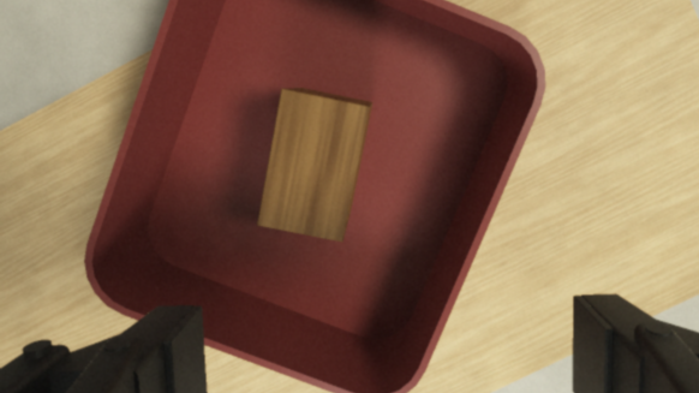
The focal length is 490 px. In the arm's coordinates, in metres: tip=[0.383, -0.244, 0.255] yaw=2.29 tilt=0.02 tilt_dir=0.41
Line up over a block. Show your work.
Block: pixel (314, 162)
Where the gripper would land: (386, 197)
Offset right in the image ≈ -0.031 m
Offset up in the image ≈ 0.028 m
Image right, in the arm's axes = (cos(yaw), sin(yaw)) = (cos(2.29), sin(2.29)) = (-0.659, 0.752)
Image up, in the arm's axes = (-sin(yaw), cos(yaw)) = (-0.752, -0.659)
Move = offset right × image right + offset up × image up = -0.031 × (-0.659, 0.752) + 0.028 × (-0.752, -0.659) = (-0.001, -0.042) m
New position = tip + move = (0.383, -0.244) + (-0.001, -0.042) = (0.382, -0.286) m
Length of the move = √((-0.001)² + (-0.042)²) = 0.042 m
Lined up before the move (within 0.02 m)? 0.042 ≥ 0.02, so no
